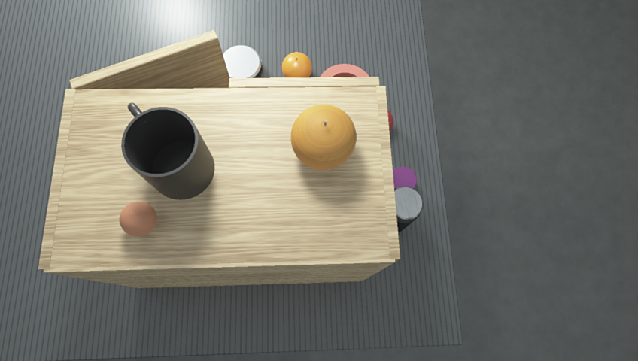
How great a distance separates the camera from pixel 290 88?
0.574 m

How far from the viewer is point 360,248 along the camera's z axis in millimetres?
516

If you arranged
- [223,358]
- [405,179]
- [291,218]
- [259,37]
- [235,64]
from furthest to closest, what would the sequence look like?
[223,358], [259,37], [235,64], [405,179], [291,218]

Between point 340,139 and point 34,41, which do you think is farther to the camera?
point 34,41

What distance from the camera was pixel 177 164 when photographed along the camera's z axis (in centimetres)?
53.4

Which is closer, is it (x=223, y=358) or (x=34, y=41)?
(x=34, y=41)

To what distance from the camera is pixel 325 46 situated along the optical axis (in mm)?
948

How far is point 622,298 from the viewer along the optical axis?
1681 millimetres

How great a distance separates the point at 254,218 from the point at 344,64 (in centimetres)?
49.9

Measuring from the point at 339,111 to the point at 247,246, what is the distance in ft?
0.619

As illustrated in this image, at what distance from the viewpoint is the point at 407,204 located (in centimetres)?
72.3

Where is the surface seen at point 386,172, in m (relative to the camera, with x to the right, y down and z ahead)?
(0.084, -0.010, 0.544)

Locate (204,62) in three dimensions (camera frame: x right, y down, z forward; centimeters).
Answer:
(-16.5, -17.0, 62.9)

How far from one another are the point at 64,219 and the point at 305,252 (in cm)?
28.4

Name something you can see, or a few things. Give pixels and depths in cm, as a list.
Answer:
- mug (167, 150): 53.8 cm

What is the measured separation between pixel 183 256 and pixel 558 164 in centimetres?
177.1

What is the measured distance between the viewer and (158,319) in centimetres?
77.2

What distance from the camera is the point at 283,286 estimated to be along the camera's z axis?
79.6 cm
